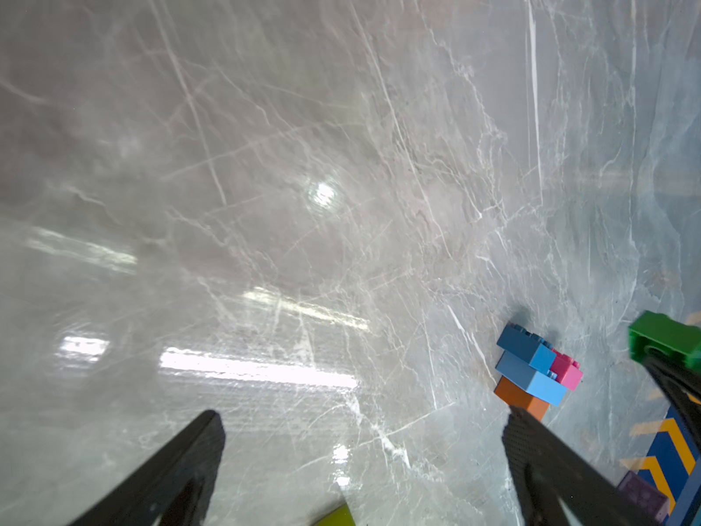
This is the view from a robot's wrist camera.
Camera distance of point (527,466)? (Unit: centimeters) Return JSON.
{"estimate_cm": 8.4}
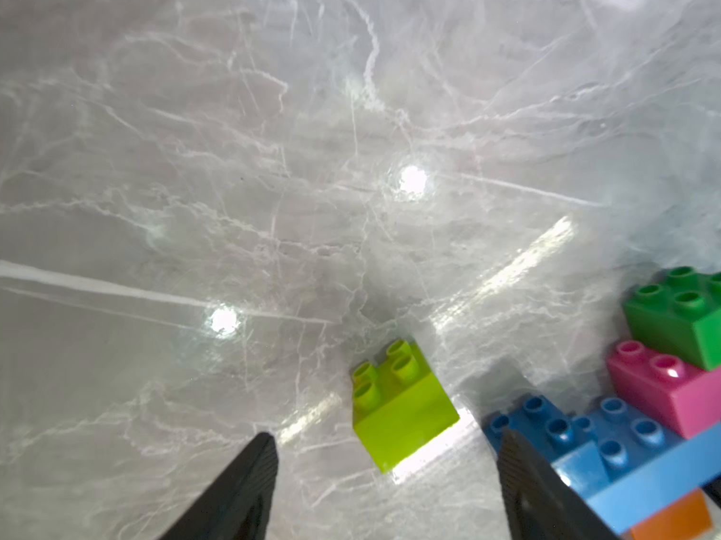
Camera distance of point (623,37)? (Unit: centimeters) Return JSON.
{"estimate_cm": 12.2}
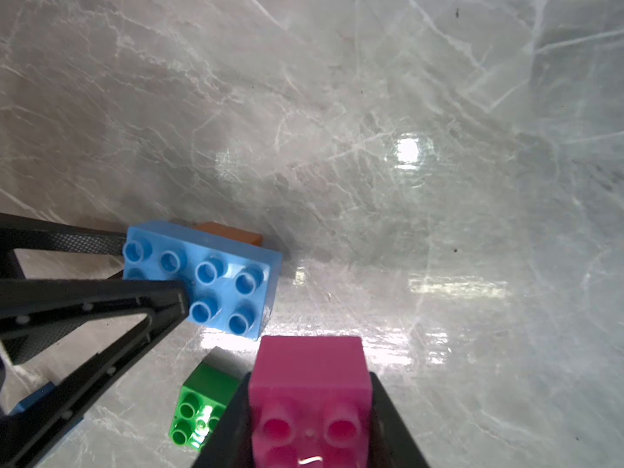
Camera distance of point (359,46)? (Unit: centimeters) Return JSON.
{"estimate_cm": 13.3}
